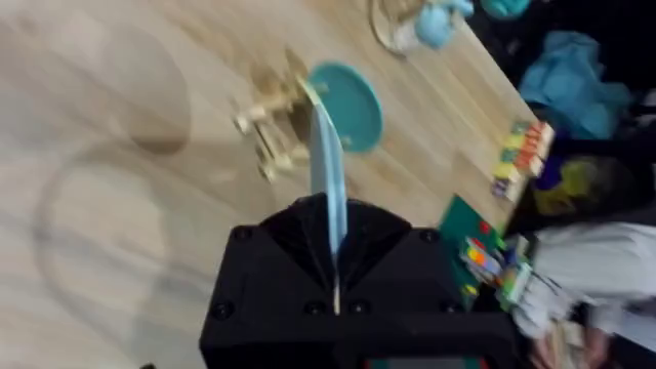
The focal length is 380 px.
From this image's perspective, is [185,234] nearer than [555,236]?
Yes

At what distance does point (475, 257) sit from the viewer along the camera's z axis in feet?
1.900

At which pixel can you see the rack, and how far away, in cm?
[272, 129], 45.6 cm

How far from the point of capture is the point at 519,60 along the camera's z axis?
2.180 m

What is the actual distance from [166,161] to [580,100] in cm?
232.1

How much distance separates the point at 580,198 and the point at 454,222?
1522 millimetres

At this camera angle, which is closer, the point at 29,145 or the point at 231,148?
the point at 29,145

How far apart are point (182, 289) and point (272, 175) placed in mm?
161

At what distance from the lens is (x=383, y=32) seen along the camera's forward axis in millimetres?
523

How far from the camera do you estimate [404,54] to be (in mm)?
556

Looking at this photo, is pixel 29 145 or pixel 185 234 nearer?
pixel 29 145

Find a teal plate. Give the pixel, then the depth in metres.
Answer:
[349,106], 0.414 metres

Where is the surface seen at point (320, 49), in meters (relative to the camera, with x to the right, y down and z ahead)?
(-0.016, -0.166, 0.481)

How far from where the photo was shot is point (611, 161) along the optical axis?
1.818m

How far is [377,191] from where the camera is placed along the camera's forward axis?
0.553 m

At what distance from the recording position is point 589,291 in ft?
3.788

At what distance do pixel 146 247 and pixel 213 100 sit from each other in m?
0.173

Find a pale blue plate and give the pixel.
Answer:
(326, 175)

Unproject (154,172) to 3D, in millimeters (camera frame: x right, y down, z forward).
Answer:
(-186, -7, 391)

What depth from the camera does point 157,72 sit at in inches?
15.15
